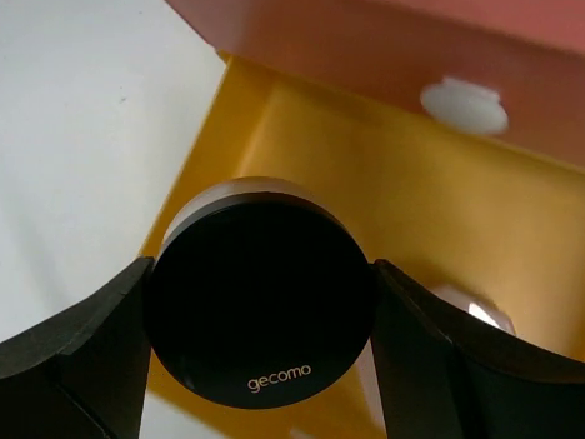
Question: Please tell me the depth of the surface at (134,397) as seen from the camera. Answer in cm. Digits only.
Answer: 11.7

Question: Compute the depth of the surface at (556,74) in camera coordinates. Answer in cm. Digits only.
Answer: 9.7

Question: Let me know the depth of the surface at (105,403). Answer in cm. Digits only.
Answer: 9.6

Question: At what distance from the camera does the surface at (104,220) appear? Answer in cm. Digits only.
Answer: 26.6

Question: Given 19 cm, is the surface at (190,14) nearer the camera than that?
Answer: Yes

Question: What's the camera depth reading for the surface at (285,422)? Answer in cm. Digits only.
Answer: 20.7

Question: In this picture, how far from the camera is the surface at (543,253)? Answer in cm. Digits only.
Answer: 21.6

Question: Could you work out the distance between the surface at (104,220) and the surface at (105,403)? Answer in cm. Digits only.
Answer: 18.6

